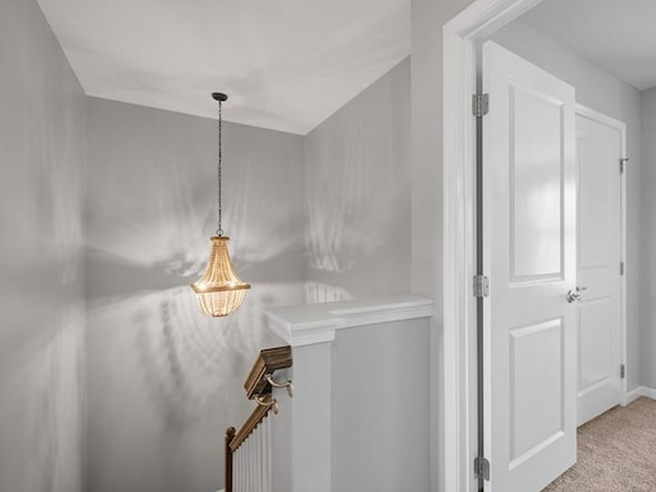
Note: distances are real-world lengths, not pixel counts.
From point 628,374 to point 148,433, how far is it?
4.02 metres

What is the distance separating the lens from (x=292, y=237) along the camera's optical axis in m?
4.03

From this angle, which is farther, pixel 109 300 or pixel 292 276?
pixel 292 276

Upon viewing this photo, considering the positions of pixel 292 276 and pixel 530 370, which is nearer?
pixel 530 370

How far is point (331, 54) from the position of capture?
93.9 inches

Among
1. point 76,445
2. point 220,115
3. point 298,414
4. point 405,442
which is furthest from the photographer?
point 220,115

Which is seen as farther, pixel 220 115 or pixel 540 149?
pixel 220 115

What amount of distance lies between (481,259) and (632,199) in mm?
2072

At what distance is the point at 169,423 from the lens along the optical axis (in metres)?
3.47

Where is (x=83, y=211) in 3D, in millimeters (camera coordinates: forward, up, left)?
(3117, 281, 1966)

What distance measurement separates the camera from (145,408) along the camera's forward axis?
133 inches

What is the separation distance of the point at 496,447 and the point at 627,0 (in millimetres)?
2272

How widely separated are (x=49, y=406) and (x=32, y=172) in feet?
4.37

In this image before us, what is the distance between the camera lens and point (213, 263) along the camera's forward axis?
3.05m

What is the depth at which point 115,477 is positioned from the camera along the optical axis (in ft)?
10.7

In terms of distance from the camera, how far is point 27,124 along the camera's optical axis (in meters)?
1.85

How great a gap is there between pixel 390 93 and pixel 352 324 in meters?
1.80

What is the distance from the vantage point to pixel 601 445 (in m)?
2.00

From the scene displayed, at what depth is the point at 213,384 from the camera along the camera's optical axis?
3.65 metres

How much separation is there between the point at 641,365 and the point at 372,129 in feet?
9.11

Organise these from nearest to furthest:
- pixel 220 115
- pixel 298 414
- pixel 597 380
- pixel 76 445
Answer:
pixel 298 414 → pixel 597 380 → pixel 76 445 → pixel 220 115

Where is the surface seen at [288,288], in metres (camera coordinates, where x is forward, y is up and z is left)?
(4.00, -0.46, 0.42)

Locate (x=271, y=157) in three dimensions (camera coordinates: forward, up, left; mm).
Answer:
(3919, 947, 581)
